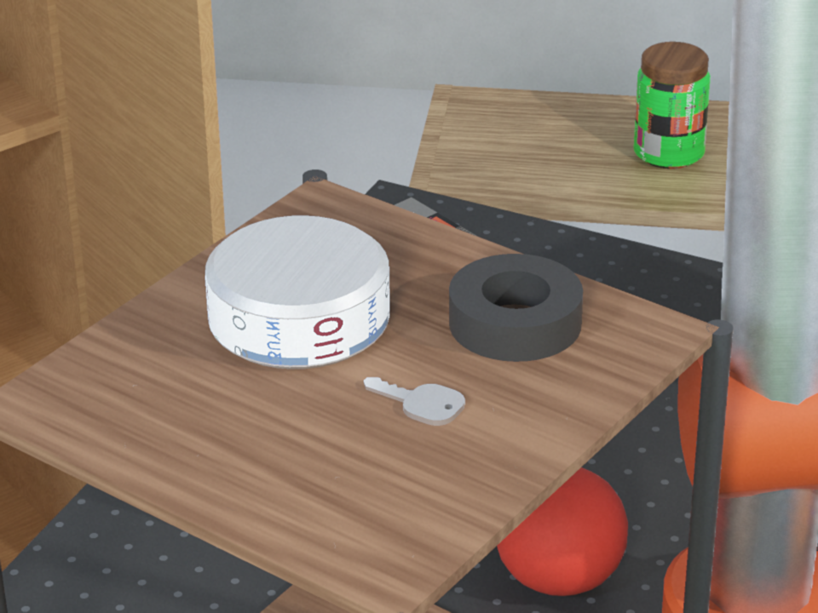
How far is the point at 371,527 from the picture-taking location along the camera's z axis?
94.0 centimetres

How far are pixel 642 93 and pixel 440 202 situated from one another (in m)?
0.449

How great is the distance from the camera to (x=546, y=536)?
1258mm

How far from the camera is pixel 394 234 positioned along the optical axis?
1.130m

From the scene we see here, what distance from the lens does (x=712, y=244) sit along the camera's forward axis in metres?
3.289

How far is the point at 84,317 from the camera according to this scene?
2.445 meters

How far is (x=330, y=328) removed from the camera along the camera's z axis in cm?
102.1

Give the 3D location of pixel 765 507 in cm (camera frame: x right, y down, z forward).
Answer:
(18.7, 10.5, 118.5)

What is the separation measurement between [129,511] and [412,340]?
37.3cm

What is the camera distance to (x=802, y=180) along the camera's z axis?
3.599 feet

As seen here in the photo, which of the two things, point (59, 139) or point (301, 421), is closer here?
point (301, 421)

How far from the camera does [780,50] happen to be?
106.9cm

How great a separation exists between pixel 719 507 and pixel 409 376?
253mm

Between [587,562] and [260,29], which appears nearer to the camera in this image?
[587,562]

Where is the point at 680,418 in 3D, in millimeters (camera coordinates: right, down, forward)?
(146, 60, 1218)

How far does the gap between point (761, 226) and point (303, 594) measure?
358 millimetres

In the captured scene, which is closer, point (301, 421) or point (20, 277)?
point (301, 421)
